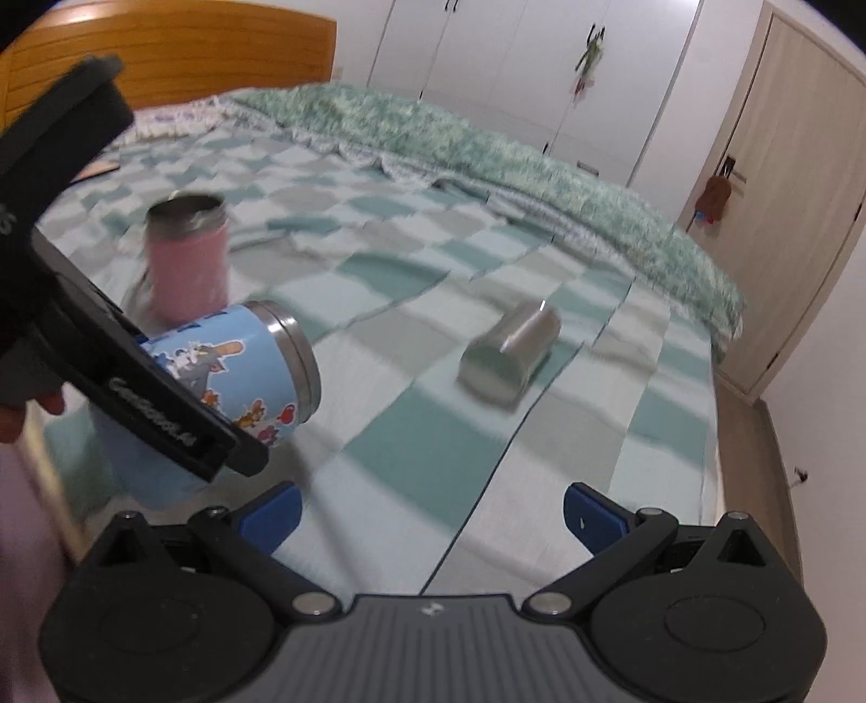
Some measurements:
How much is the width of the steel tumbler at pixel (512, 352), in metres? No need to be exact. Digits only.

0.06

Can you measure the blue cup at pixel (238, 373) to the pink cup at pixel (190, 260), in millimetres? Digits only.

196

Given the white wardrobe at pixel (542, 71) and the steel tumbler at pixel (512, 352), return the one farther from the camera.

white wardrobe

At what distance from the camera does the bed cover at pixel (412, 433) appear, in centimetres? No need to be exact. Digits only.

32

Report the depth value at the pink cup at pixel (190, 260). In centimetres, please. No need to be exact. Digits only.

29

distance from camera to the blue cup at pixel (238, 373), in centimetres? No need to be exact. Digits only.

18

